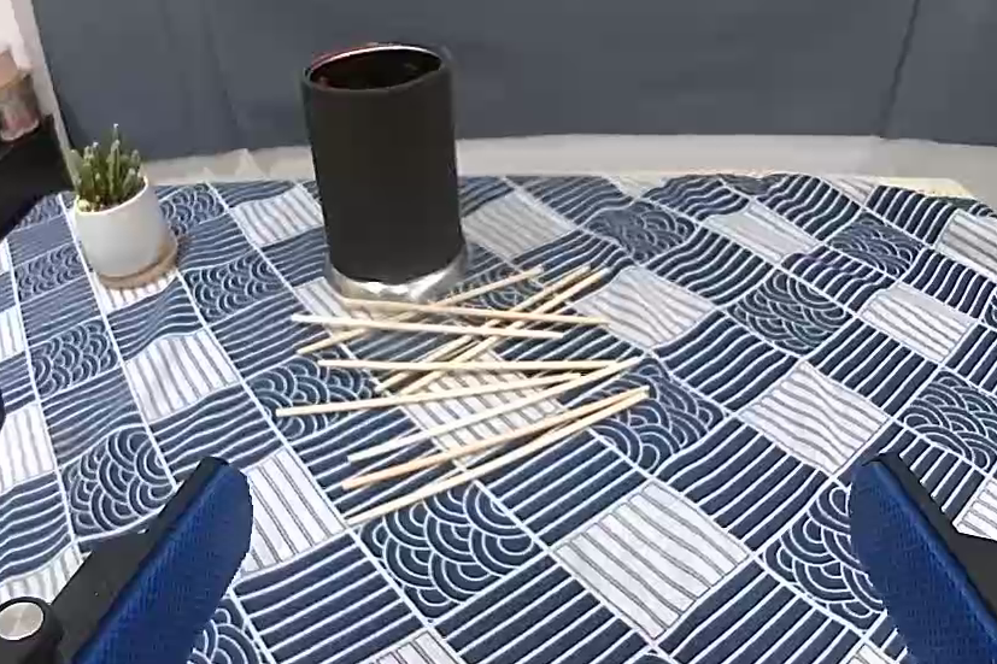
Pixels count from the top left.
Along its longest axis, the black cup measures 7.5 inches.
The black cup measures 3.9 inches across.
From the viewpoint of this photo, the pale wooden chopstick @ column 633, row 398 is 17.4 inches away.
